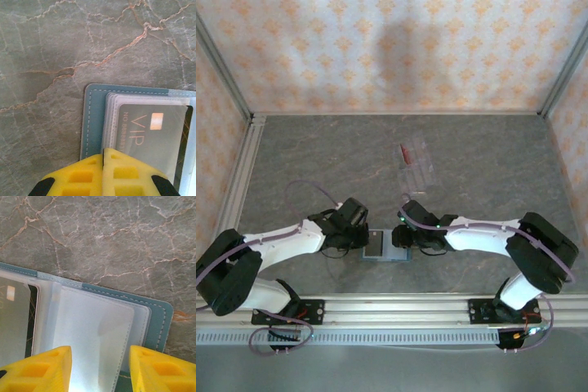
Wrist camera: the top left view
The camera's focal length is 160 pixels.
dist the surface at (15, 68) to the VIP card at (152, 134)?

90 mm

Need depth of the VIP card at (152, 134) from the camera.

104 mm

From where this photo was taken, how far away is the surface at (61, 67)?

91 mm

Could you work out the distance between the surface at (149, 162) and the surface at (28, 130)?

81 mm

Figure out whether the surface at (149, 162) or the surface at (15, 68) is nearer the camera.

The surface at (15, 68)

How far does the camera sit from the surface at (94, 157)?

81 mm

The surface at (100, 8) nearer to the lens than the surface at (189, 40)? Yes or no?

Yes

